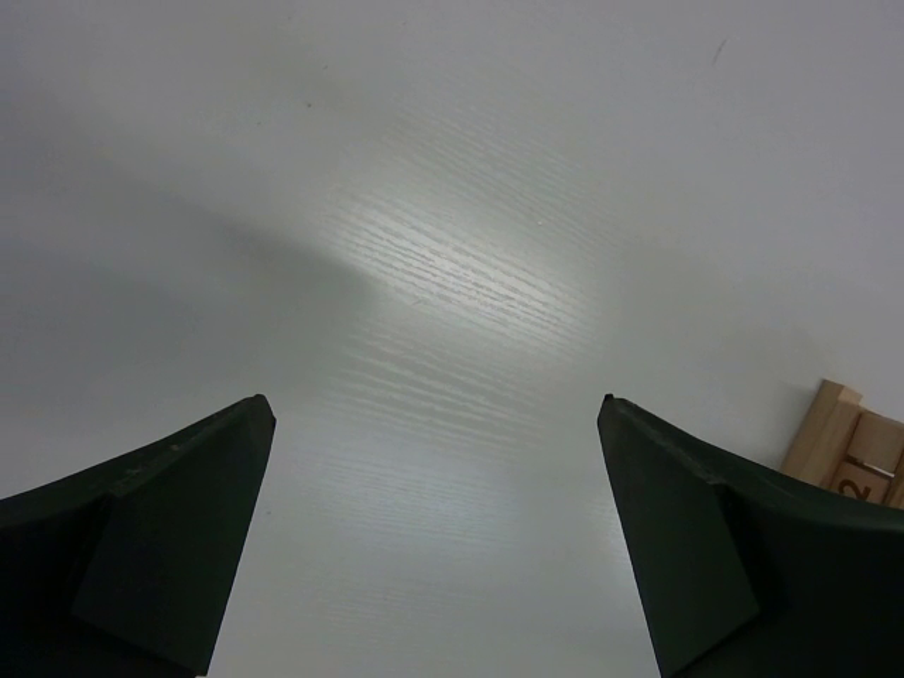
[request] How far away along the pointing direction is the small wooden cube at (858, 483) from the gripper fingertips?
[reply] around 74 mm
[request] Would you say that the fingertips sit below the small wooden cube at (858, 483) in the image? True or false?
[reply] false
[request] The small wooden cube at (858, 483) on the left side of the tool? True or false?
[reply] false
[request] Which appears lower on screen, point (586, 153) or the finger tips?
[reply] the finger tips
